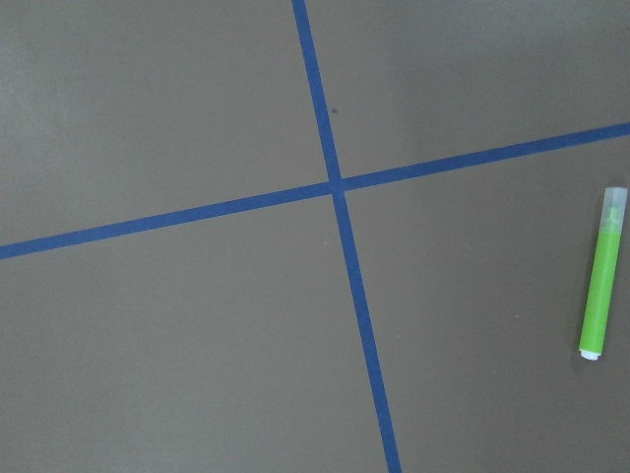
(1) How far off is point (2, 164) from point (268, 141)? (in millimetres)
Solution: 206 millimetres
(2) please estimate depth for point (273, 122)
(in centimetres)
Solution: 35.9 centimetres
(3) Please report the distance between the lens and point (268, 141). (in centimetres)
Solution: 35.8 centimetres
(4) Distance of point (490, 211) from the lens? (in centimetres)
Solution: 36.1 centimetres
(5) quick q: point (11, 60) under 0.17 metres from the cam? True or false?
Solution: false
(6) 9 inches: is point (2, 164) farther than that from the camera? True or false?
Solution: true
